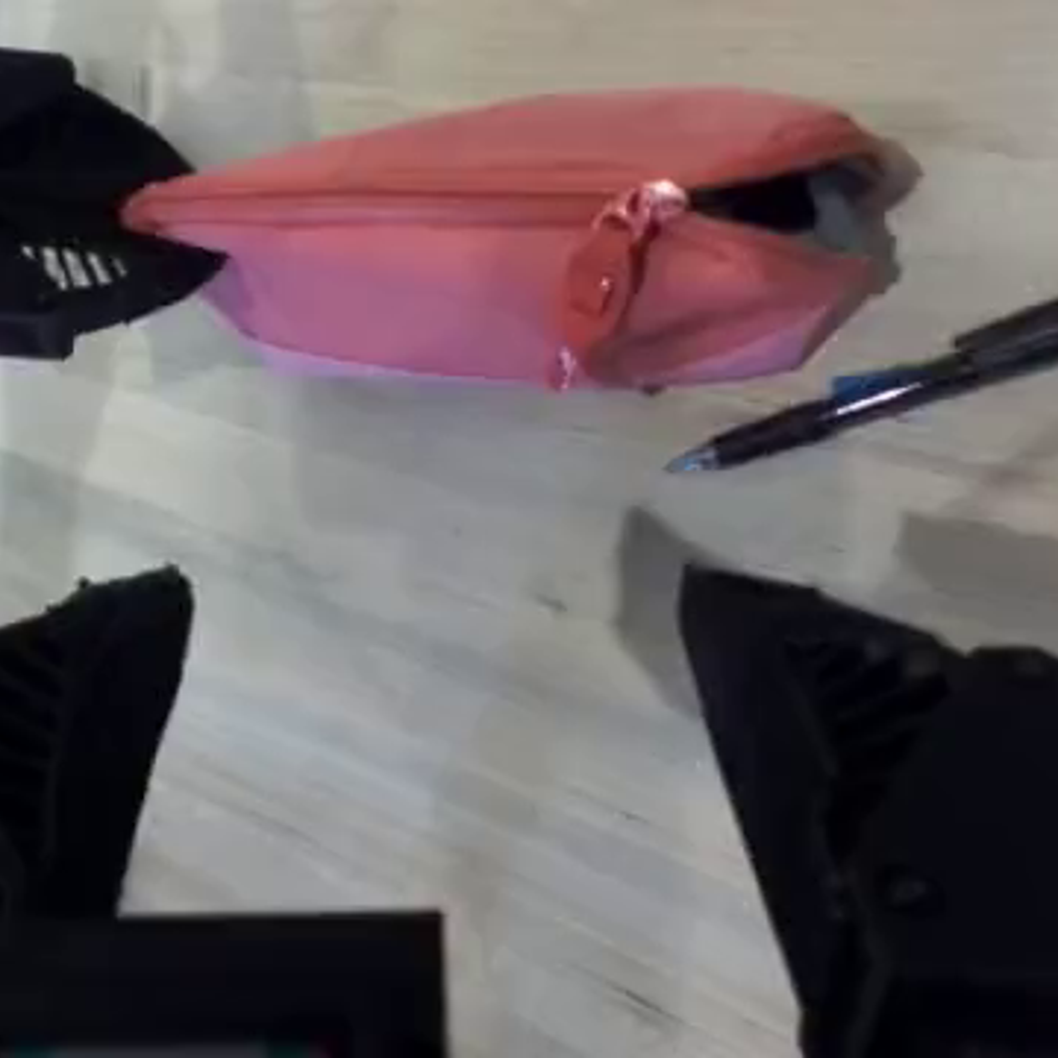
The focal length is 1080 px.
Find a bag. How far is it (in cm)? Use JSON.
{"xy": [562, 239], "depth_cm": 27.9}
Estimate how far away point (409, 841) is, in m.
0.42
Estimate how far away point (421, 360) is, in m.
0.34
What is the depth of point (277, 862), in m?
0.45
